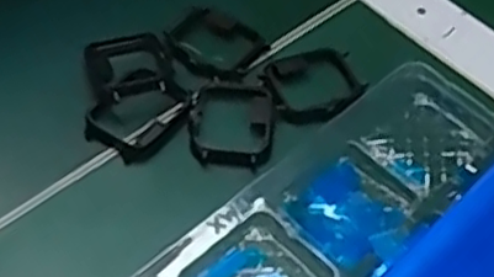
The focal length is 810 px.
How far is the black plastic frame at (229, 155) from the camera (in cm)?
37.0
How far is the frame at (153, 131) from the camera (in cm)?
36.9
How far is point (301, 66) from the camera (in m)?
0.39
